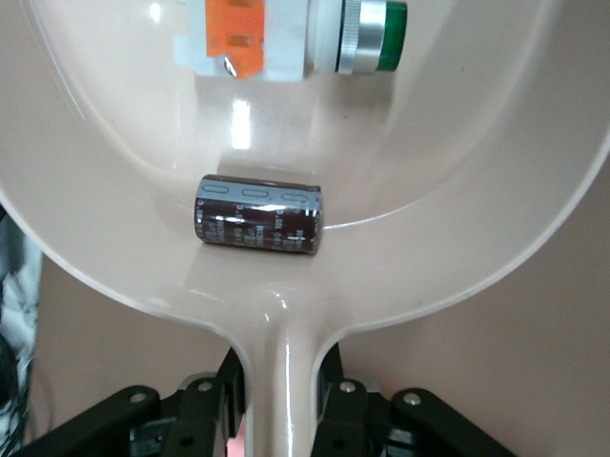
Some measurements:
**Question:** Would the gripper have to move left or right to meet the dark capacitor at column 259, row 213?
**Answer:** Left.

